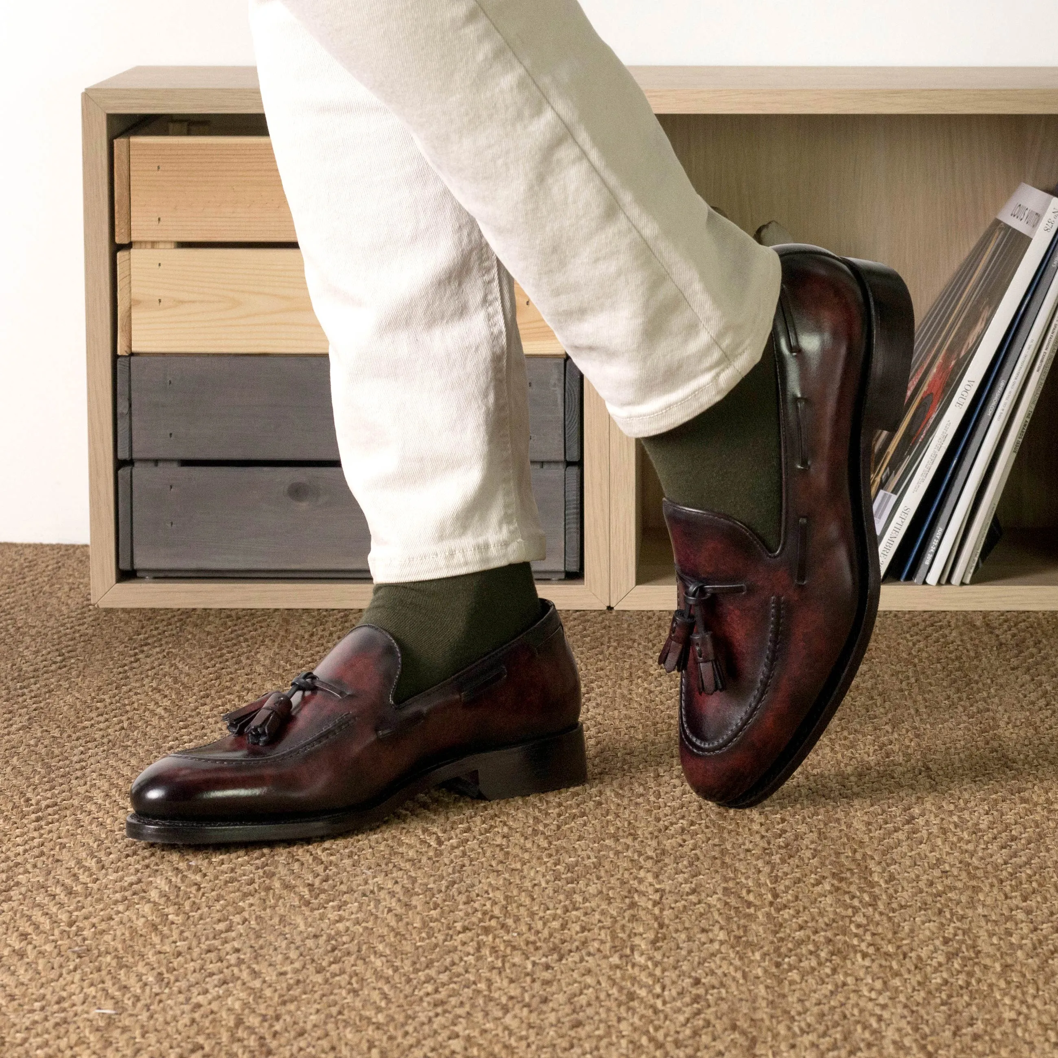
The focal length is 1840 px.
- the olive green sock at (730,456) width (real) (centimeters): 9.0
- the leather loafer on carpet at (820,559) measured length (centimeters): 28.9
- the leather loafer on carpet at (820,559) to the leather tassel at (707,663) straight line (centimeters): 8.2
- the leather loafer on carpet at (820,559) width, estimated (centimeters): 11.1
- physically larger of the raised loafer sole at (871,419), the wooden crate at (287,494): wooden crate
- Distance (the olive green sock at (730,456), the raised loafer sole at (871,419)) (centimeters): 7.6
